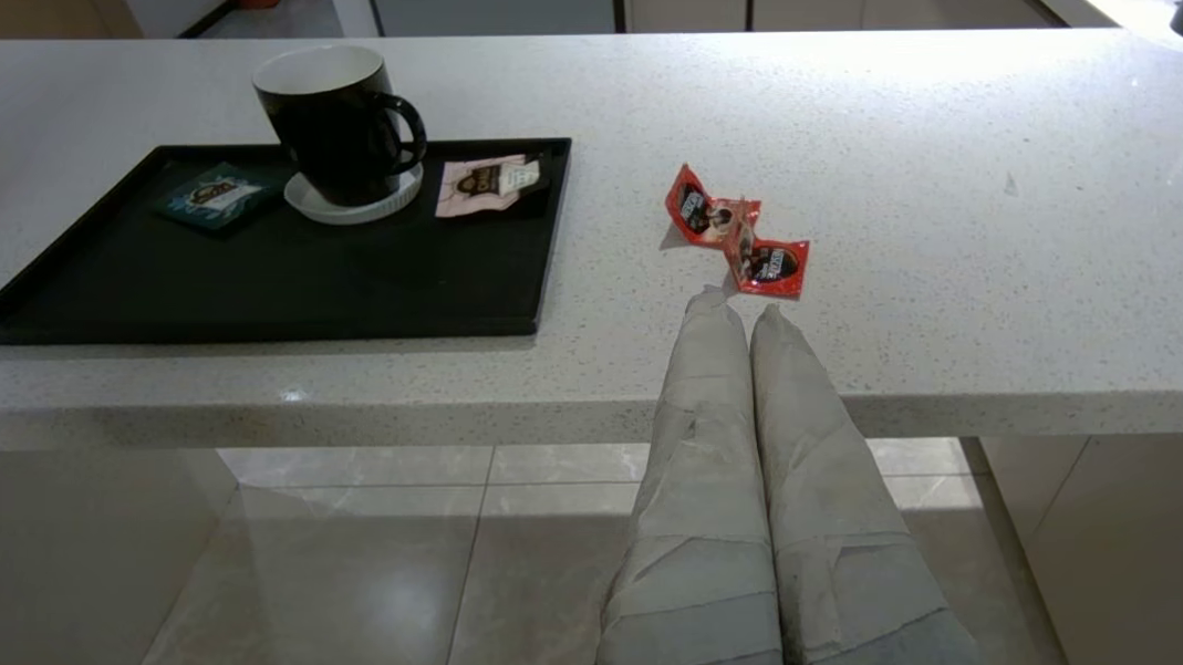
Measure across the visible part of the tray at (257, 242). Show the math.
Actual size ≈ 34.0 cm
Edges: (48, 247), (555, 237)
Size in the image = √((555 - 48)² + (247 - 237)²) = 507 px
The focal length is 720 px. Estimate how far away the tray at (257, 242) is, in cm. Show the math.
Depth = focal length × actual size / size in the image = 720 × 34.0 / 507 = 48.3 cm
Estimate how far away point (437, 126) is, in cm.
62.6
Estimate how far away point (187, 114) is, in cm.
62.7
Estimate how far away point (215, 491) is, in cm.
141.2
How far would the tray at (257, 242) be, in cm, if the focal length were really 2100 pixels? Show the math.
Depth = focal length × actual size / size in the image = 2100 × 34.0 / 507 = 140.8 cm
